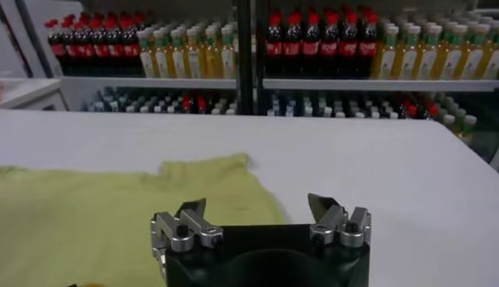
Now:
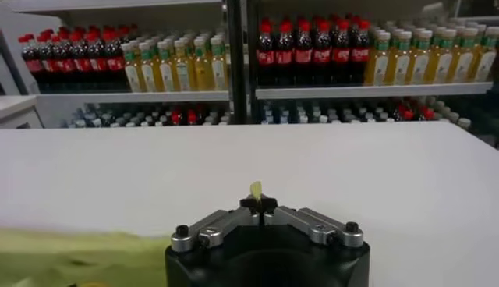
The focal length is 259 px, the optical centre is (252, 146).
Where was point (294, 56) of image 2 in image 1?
[301, 48]
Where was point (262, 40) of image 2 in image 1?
[271, 31]
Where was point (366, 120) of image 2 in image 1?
[370, 114]
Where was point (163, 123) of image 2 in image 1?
[174, 108]
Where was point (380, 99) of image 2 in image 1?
[388, 93]
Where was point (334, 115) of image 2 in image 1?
[339, 107]
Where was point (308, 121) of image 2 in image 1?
[313, 112]
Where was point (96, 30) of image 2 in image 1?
[114, 16]
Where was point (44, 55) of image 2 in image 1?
[67, 40]
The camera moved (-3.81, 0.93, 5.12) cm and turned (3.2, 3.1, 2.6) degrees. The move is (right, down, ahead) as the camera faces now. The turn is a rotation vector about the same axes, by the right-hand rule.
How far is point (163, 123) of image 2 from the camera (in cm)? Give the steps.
Match in image 1: (174, 108)
Lens distortion: small
Corrected for the turn = (174, 108) rotated by (-3.2, -3.1, -2.6) degrees = (158, 126)
Parallax in x = 158 - 163 = -5 px, too small to triangulate
Estimated depth: about 116.6 cm
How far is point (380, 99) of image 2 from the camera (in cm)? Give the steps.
Match in image 1: (388, 93)
Lens distortion: small
Corrected for the turn = (388, 93) rotated by (-3.2, -3.1, -2.6) degrees = (367, 104)
Parallax in x = 367 - 380 = -13 px
Pixels from centre = 367 - 252 = 115 px
Depth = (focal length * move right - pixels from centre * move ahead) / parallax = (259 * (-3.81) - 115 * 5.12) / (-13) = (-986.79 - 588.8) / (-13) = -1575.59 / (-13) = 121.2 cm
